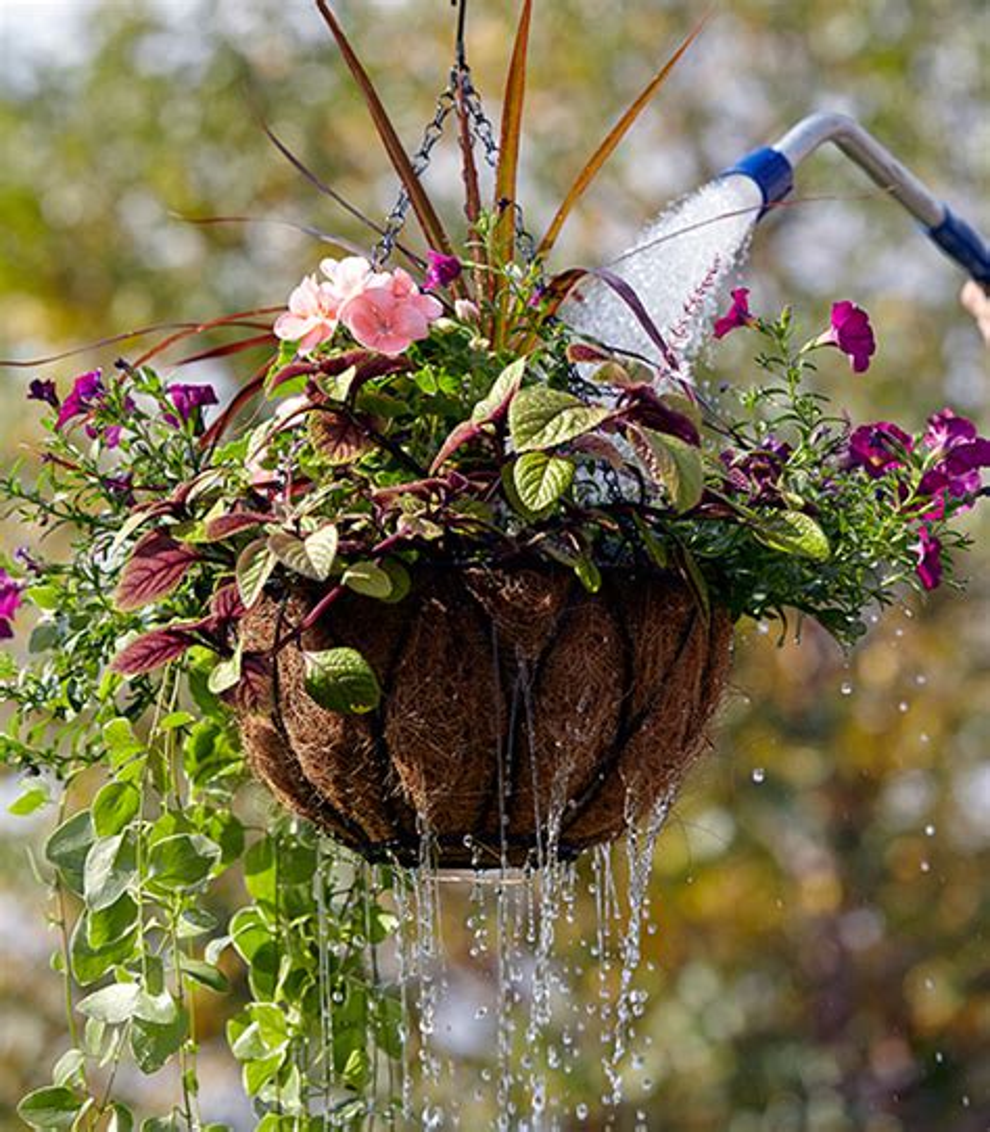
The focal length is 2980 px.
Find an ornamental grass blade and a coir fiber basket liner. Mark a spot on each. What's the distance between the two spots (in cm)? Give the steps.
Ornamental grass blade: pixel (615, 140), depth ~ 216.5 cm
Coir fiber basket liner: pixel (493, 713), depth ~ 207.0 cm
Offset in the image plane ~ 42.1 cm
Depth offset = 216.5 - 207.0 = 9.5 cm
Straight-line distance = sqrt(offset in the image plane**2 + depth offset**2) = sqrt(42.1**2 + 9.5**2) = 43.2 cm
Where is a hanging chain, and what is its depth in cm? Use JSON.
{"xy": [418, 170], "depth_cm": 220.6}
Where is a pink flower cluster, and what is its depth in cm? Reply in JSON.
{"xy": [358, 308], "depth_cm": 202.1}
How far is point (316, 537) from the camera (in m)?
1.950
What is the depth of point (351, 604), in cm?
205.7
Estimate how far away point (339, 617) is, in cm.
205.7
